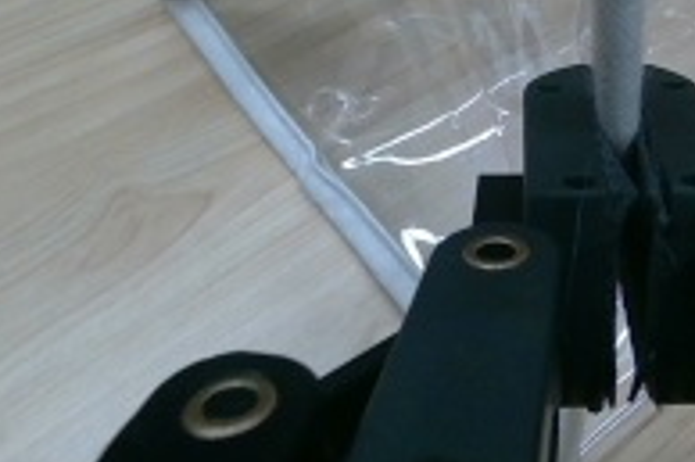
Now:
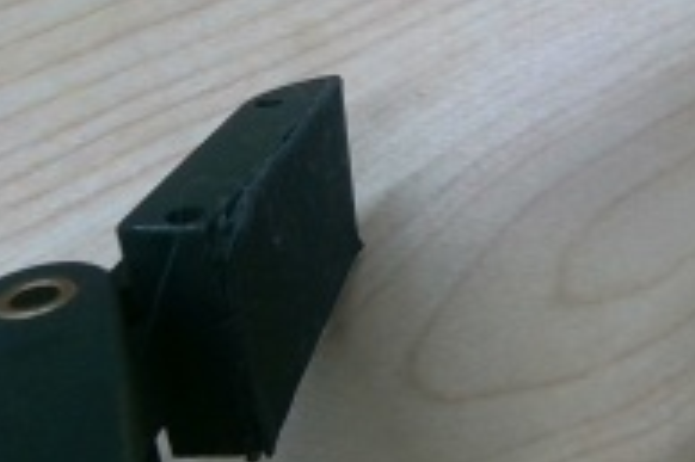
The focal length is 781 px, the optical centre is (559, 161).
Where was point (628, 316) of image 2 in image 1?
out of view
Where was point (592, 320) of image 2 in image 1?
out of view
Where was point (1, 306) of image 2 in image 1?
on the gripper
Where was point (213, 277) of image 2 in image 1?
on the gripper
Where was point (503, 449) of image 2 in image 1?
out of view
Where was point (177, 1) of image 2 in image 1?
out of view
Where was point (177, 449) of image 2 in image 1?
on the gripper
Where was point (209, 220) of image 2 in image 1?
on the gripper
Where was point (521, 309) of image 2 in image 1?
out of view
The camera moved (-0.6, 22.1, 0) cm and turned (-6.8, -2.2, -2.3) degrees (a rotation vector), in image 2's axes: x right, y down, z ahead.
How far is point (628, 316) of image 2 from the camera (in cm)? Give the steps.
In image 1: out of view, so can't triangulate
Depth: about 10.1 cm
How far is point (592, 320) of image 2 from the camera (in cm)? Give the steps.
In image 1: out of view, so can't triangulate
Depth: about 10.1 cm
